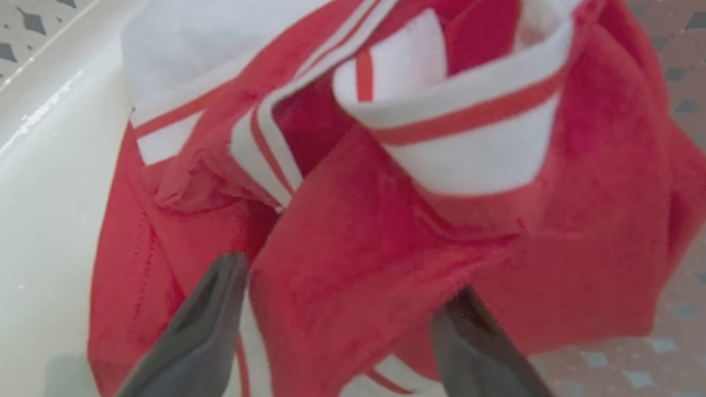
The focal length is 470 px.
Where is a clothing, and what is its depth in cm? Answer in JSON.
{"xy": [447, 130], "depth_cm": 7.3}
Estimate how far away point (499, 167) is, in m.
0.073
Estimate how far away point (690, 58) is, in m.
0.142
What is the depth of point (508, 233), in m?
0.079
